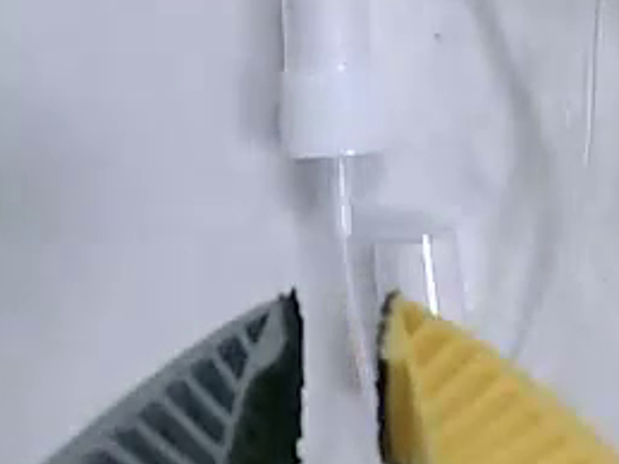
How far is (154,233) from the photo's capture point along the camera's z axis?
0.836ft

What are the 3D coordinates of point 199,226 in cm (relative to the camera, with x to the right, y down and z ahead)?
(-2.5, -0.1, 25.2)

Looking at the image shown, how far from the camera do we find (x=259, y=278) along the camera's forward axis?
0.250 meters

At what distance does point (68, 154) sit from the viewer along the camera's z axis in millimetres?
258

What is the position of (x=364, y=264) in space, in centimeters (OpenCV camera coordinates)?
(1.2, 0.7, 24.1)

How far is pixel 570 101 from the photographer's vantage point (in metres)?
0.227

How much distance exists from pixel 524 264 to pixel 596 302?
0.018 meters

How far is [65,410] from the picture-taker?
0.265 meters

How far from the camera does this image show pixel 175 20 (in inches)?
9.79

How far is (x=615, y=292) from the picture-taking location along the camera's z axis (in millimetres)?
231

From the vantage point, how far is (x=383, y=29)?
0.774 ft

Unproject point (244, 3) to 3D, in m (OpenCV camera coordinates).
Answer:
(-0.015, -0.052, 0.244)

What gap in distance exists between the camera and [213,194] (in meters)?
0.250

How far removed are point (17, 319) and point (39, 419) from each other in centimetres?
2.5

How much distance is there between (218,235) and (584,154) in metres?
0.085

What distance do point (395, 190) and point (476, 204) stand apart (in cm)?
1.8

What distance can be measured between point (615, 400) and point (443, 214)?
55 millimetres
